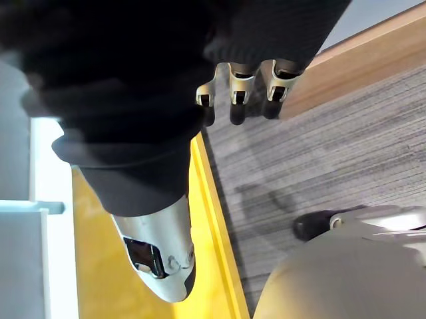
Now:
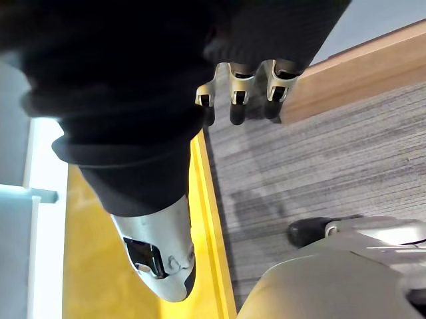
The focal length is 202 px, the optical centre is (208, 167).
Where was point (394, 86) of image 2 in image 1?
[390, 73]
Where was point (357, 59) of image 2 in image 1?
[350, 50]
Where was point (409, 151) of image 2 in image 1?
[409, 138]
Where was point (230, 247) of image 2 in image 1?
[237, 246]
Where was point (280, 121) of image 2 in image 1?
[278, 117]
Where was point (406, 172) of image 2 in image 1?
[407, 159]
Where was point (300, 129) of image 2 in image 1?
[298, 123]
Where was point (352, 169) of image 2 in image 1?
[353, 160]
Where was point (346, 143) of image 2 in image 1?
[345, 135]
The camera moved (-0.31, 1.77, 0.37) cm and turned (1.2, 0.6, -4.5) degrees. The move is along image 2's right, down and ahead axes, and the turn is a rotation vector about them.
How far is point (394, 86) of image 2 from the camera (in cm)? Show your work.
Same point in image 1: (390, 73)
Lens distortion: small
Corrected for the turn = (390, 73) rotated by (-1.2, -0.6, 4.5) degrees = (391, 93)
Parallax in y = 93 − 86 = 7 px, too small to triangulate
Estimated depth ≈ 53.4 cm
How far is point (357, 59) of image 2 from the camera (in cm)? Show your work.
Same point in image 1: (350, 50)
Lens distortion: small
Corrected for the turn = (350, 50) rotated by (-1.2, -0.6, 4.5) degrees = (354, 68)
Parallax in y = 68 − 59 = 9 px, too small to triangulate
Estimated depth ≈ 43.2 cm
